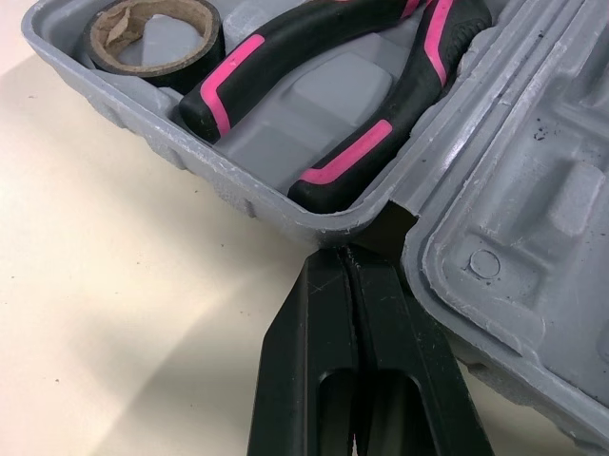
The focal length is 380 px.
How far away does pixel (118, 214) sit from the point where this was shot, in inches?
It's about 4.1 inches away.
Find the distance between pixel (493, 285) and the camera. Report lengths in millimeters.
92 millimeters.
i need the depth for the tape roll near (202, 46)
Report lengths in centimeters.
Roughly 11.5 centimeters from the viewpoint.
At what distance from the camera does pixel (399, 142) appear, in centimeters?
Pixel (399, 142) sits about 10.1 centimeters away.
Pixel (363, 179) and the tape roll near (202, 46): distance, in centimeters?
Roughly 6.7 centimeters in a straight line.
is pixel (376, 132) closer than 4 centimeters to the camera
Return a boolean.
false
